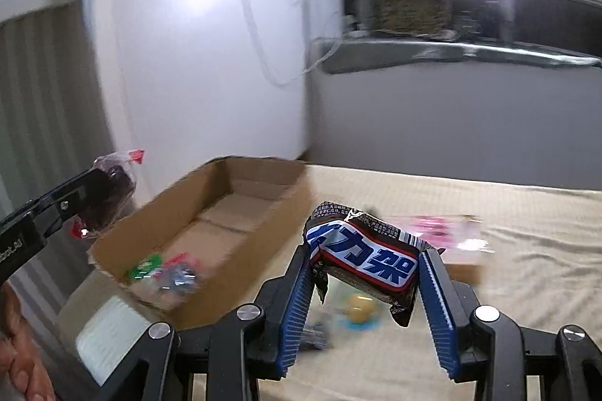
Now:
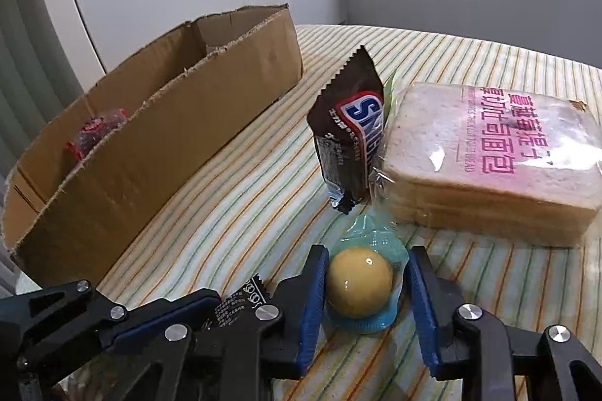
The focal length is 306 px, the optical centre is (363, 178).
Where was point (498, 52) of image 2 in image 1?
[428, 185]
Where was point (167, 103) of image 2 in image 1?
[257, 227]
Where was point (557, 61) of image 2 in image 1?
[471, 184]
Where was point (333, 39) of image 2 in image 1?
[323, 180]
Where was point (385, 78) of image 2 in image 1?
[363, 210]
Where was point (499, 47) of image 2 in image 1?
[429, 181]
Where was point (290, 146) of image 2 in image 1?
hidden
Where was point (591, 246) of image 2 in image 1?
[481, 284]
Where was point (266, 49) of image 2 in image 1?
[297, 194]
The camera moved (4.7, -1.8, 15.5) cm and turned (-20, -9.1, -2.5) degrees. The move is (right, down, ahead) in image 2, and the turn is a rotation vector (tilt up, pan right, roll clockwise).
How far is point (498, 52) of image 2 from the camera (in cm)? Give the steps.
Same point in image 1: (428, 185)
Lens distortion: too large to triangulate
Estimated depth: about 24.3 cm
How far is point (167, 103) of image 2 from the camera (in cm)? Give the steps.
Same point in image 1: (257, 227)
Lens distortion: too large to triangulate
Estimated depth: about 13.1 cm
